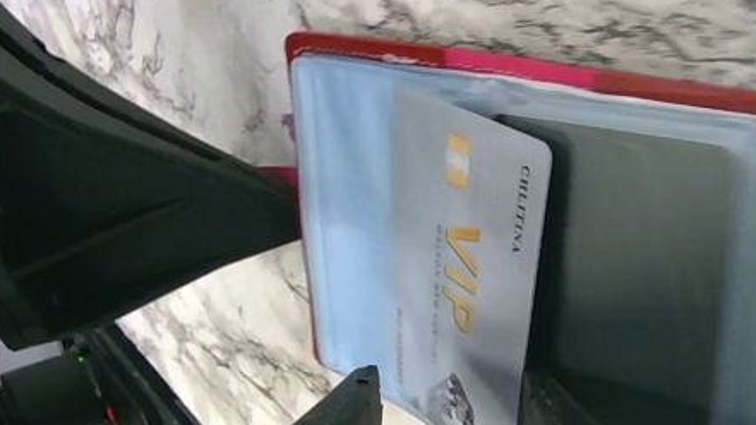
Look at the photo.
Is the dark card near [643, 273] placed to the right of the hand?
[A] Yes [B] No
Answer: [A] Yes
Looking at this image, is the silver VIP credit card near [463, 281] placed to the right or the left of the dark card near [643, 273]?
[A] left [B] right
Answer: [A] left
